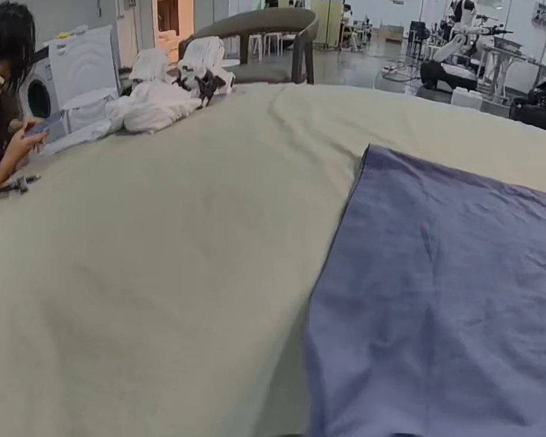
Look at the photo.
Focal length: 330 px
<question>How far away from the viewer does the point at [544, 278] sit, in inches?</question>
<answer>9.7 inches</answer>
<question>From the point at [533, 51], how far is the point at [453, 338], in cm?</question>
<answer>611.3 centimeters</answer>
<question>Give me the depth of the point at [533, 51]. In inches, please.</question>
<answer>149.9 inches</answer>
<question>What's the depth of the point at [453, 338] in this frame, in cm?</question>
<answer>20.0 centimeters</answer>
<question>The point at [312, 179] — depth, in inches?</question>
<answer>16.4 inches</answer>
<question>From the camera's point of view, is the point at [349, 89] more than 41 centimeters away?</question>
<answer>Yes</answer>
